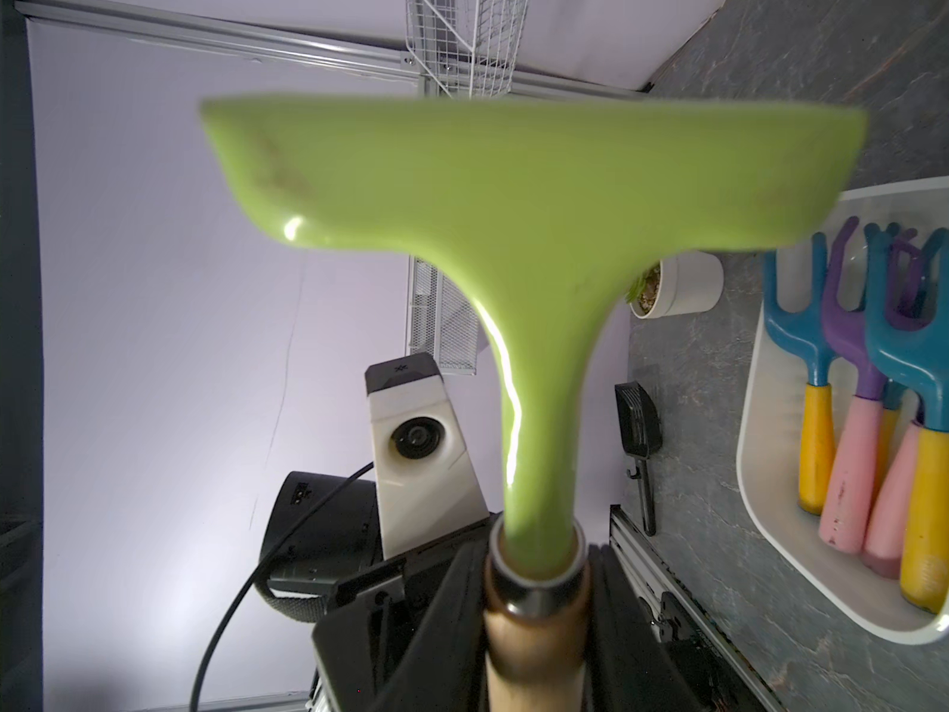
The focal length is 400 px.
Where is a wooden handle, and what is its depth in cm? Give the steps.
Position in the image: (816, 447)
Edge pixels: (815, 513), (819, 386)
Apparent size = sqrt((819 - 815)^2 + (513 - 386)^2) = 127 px
True size ≈ 9.6 cm
Distance from the camera = focal length * true size / apparent size = 400 * 9.6 / 127 = 30.2 cm
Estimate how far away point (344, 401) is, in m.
0.681
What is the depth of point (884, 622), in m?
0.237
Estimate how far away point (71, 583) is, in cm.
63.7
